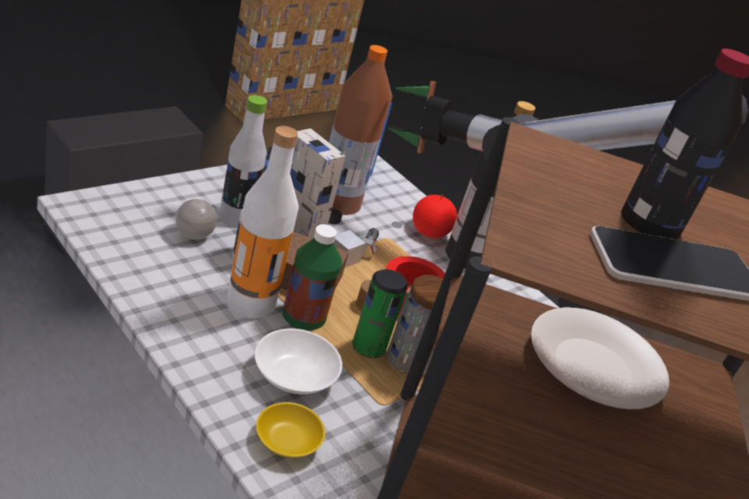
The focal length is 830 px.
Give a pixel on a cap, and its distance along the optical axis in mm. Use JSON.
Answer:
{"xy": [335, 217], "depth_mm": 1504}

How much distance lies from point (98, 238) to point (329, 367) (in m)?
0.435

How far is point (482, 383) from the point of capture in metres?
0.909

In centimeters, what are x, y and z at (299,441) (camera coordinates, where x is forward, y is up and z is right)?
(107.7, -24.9, -9.6)

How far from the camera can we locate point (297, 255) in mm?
1207

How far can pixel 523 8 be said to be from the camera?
14.972 feet

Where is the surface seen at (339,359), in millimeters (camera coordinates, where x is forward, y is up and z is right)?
(1178, -156, -50)

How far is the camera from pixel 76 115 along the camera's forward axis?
3.131m

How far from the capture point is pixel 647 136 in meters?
1.146

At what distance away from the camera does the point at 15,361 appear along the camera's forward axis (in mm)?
2113

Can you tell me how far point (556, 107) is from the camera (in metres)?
4.358

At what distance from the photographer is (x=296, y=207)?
1.172 meters

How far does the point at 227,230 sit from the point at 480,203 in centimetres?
56.5

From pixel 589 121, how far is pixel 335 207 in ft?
1.702

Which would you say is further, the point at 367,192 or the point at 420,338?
the point at 367,192

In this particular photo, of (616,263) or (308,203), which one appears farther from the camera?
(308,203)

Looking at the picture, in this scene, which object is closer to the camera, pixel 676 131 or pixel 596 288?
pixel 596 288

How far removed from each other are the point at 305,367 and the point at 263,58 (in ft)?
7.531
